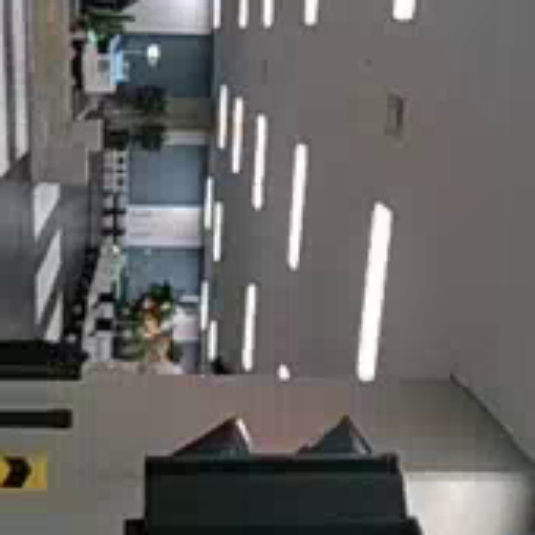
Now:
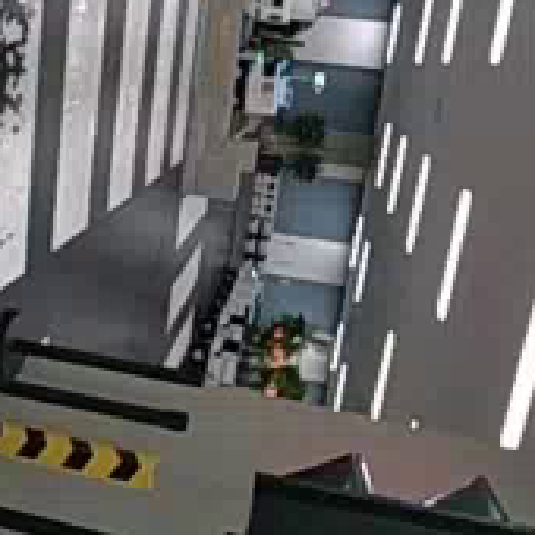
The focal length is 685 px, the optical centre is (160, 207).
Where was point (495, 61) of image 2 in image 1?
[310, 22]
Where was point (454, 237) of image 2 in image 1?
[296, 189]
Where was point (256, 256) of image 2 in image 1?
[115, 231]
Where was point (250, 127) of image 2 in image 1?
[91, 106]
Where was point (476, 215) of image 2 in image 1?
[312, 167]
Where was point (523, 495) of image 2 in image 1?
[383, 420]
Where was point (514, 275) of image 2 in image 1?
[351, 220]
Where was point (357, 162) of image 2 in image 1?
[199, 125]
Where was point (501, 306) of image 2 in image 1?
[344, 249]
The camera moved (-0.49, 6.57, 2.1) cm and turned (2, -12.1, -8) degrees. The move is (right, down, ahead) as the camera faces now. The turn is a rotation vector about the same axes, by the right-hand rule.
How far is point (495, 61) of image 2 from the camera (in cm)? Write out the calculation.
In image 1: (310, 22)
Lens distortion: small
With the camera's turn undone = (310, 22) rotated by (-2, 12.1, 8) degrees = (494, 69)
Parallax in y = 69 − 61 = 8 px, too small to triangulate
Estimated depth ≈ 594.2 cm
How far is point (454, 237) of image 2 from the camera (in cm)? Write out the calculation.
In image 1: (296, 189)
Lens distortion: small
With the camera's turn undone = (296, 189) rotated by (-2, 12.1, 8) degrees = (455, 244)
Parallax in y = 244 − 237 = 7 px, too small to triangulate
Estimated depth ≈ 630.6 cm
